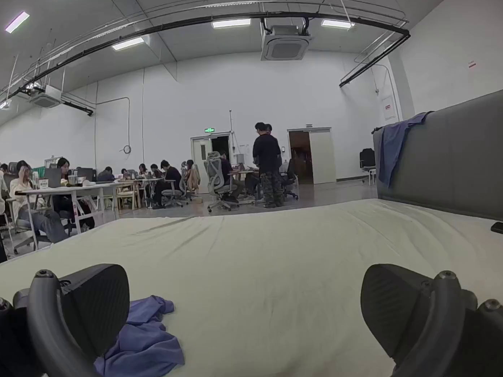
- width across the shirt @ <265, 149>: 1.7 ft.
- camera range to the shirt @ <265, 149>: 12.4 ft.
